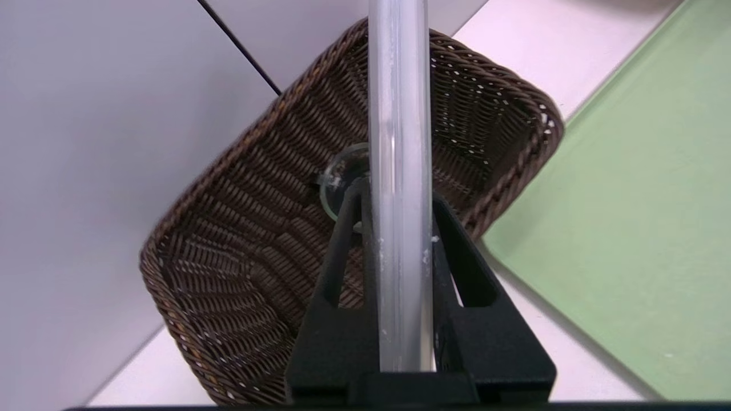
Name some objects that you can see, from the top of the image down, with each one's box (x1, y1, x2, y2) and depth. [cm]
green tray: [484, 0, 731, 400], 28.3 cm
brown wicker basket: [140, 20, 563, 405], 35.3 cm

